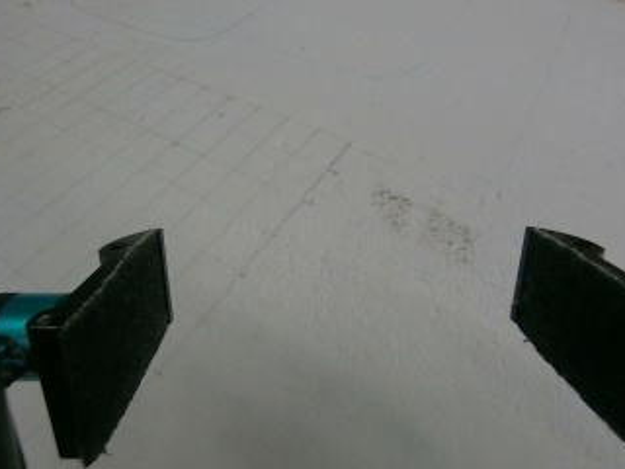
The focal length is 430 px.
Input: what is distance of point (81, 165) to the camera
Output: 0.207 m
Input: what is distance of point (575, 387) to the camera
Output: 0.082 m
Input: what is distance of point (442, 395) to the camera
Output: 0.142 m
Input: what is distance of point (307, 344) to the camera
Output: 0.152 m
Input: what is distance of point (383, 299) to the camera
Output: 0.164 m
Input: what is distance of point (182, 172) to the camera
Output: 0.205 m
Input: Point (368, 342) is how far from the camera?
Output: 0.153 m
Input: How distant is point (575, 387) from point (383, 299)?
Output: 0.085 m
